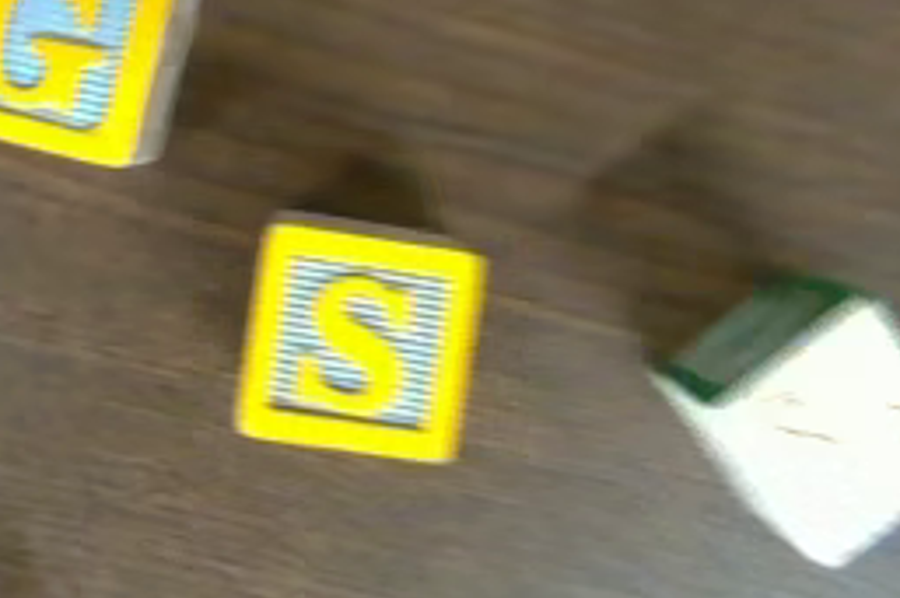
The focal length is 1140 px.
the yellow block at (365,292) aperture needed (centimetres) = 3.2
